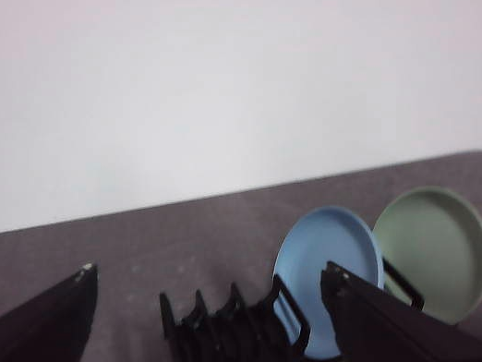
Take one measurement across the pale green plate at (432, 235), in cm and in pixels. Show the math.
Real span ≈ 17.7 cm
Opposite edges: (402, 194), (479, 301)
Span in the image = sqrt((479 - 402)^2 + (301 - 194)^2) = 132 px
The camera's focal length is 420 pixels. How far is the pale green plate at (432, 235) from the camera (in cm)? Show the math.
Distance = focal length * real span / span in the image = 420 * 17.7 / 132 = 56.3 cm
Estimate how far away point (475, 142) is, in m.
1.114
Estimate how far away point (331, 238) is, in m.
0.588
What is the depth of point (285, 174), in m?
0.993
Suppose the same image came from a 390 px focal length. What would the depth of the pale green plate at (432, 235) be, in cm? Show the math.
Distance = focal length * real span / span in the image = 390 * 17.7 / 132 = 52.3 cm
